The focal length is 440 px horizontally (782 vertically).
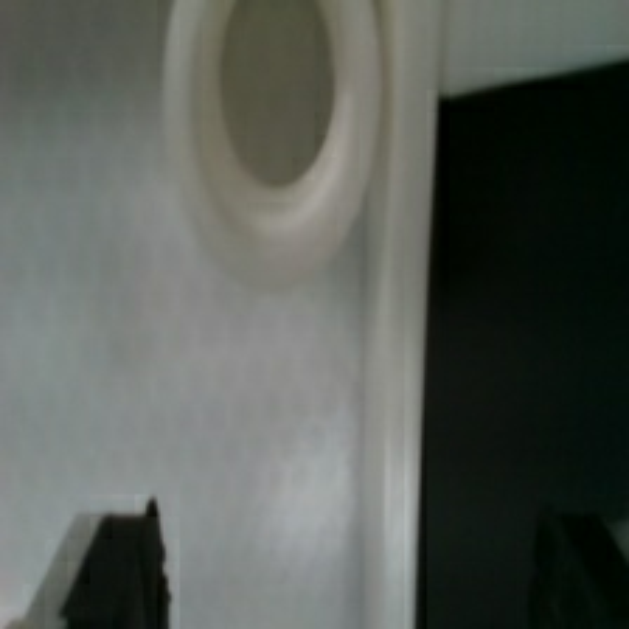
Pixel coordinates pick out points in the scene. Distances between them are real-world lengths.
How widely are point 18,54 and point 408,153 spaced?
0.269 feet

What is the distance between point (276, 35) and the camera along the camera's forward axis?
93mm

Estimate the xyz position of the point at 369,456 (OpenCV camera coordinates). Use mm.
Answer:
(13, 21, 114)

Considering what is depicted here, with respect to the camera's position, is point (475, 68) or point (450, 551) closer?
point (475, 68)

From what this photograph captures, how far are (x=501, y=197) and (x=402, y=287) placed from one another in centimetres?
2.6

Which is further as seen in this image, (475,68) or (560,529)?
(475,68)

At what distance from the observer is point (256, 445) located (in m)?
0.11

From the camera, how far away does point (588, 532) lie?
2.95 inches

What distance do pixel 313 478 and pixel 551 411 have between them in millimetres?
63

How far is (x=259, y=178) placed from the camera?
0.319ft

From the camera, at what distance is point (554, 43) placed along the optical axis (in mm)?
98

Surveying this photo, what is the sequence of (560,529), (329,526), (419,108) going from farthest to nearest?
(329,526)
(419,108)
(560,529)

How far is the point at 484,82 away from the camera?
99 mm

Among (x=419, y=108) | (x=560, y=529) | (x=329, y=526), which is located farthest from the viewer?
(x=329, y=526)

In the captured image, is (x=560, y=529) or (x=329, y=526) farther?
(x=329, y=526)

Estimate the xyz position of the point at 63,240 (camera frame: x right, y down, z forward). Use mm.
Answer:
(-56, -9, 98)

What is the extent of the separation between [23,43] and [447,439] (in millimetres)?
109

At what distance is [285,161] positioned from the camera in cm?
9.7

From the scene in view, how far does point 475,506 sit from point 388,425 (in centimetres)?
2.9

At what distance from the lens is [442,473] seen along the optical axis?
11.8cm

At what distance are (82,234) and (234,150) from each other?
35 mm

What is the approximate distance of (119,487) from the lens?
0.363ft

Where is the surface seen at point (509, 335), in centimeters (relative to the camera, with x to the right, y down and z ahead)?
(4.8, 0.4, 11.1)
